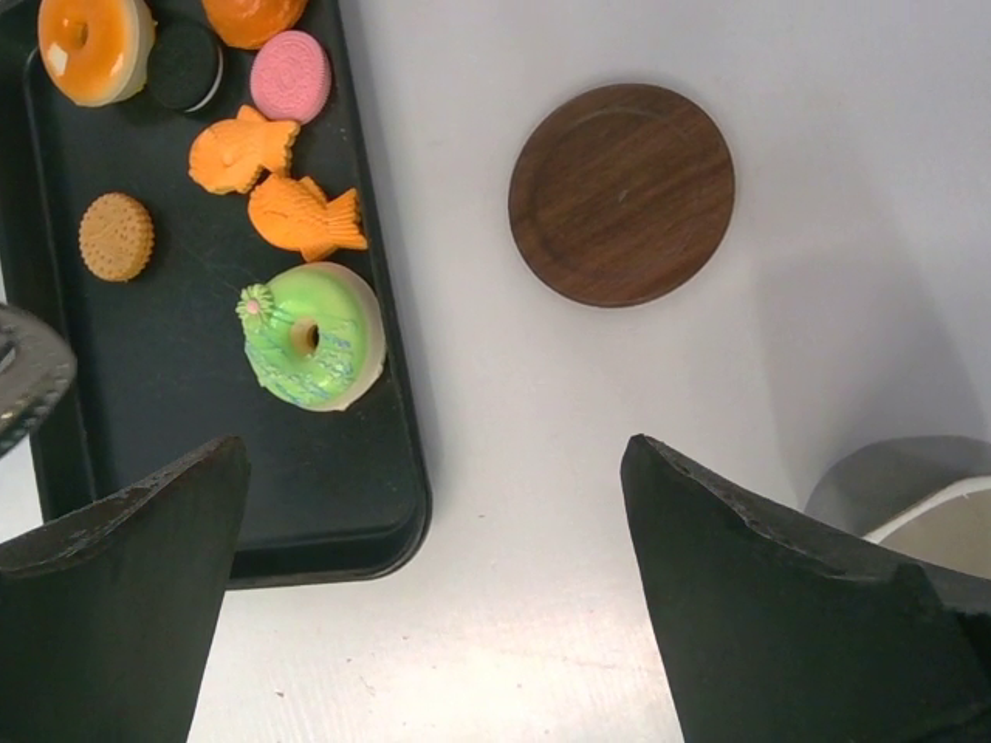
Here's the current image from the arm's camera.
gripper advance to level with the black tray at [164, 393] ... 6 inches
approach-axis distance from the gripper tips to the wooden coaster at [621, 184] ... 6 inches
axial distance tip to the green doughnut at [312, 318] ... 5 inches
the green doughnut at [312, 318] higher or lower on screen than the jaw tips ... higher
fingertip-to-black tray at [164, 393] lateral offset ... left 6 inches
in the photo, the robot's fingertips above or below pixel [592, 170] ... below
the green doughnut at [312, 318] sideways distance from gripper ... left 2 inches
